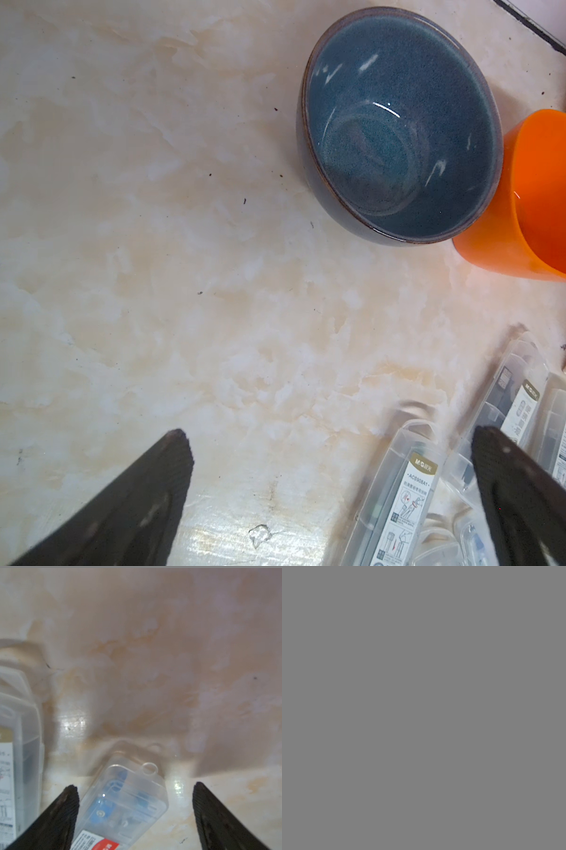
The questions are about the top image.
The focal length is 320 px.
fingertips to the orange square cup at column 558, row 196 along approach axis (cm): 20.8
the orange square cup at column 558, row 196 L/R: right
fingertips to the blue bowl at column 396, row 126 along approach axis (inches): 8.3
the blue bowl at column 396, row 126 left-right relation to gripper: right
